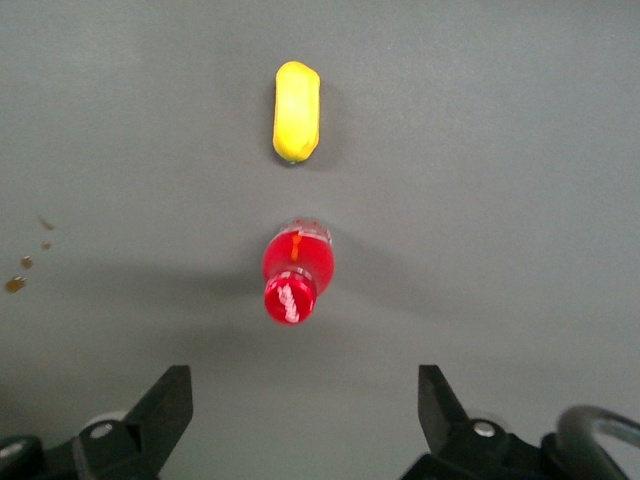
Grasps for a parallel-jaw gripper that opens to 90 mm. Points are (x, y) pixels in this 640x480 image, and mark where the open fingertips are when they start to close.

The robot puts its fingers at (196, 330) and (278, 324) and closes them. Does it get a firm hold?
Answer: No

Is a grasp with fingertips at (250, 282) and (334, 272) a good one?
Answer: Yes

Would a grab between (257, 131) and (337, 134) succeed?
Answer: Yes

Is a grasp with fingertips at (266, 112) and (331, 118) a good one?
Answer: Yes

